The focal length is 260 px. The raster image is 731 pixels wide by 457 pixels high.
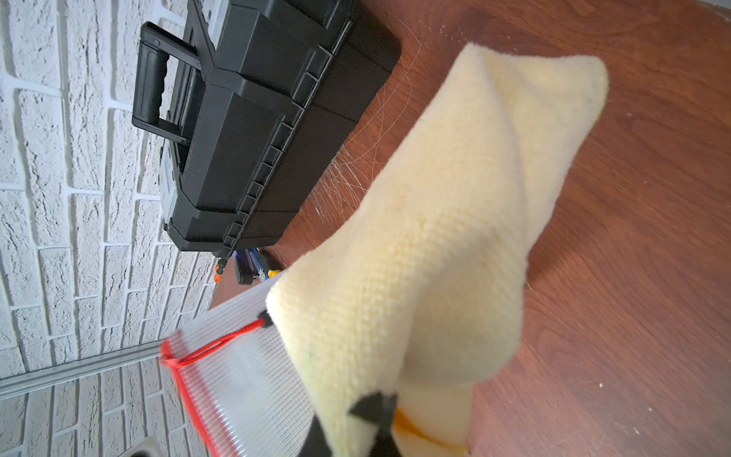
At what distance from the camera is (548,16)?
0.21m

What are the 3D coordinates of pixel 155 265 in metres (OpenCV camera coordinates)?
(-0.507, 0.098, 0.655)

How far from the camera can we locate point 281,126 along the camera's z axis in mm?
293

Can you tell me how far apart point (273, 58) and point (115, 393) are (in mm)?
1020

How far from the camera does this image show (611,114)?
0.18m

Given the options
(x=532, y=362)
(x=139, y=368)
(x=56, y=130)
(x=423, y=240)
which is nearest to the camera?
(x=423, y=240)

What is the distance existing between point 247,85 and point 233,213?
0.18 m

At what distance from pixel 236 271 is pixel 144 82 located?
0.33 meters

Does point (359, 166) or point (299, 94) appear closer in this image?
point (299, 94)

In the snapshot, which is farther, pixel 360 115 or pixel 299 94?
pixel 360 115

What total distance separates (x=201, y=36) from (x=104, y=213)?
0.44 metres

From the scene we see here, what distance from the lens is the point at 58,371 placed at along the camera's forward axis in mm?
708

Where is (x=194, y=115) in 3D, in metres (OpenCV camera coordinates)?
(-0.208, -0.133, 0.334)

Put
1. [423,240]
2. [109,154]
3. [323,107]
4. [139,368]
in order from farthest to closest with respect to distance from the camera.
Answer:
1. [139,368]
2. [109,154]
3. [323,107]
4. [423,240]

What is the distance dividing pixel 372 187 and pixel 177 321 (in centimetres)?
101.0

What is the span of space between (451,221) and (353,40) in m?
0.27

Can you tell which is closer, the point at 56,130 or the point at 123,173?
the point at 56,130

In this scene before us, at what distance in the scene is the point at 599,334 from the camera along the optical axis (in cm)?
18.6

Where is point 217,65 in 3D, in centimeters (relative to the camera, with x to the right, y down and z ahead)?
(-13.0, -14.1, 24.4)

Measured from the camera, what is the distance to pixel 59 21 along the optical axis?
12.66 inches

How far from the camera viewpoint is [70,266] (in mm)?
544

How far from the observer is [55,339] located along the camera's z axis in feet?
2.14

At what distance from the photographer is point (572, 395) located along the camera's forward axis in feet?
0.65
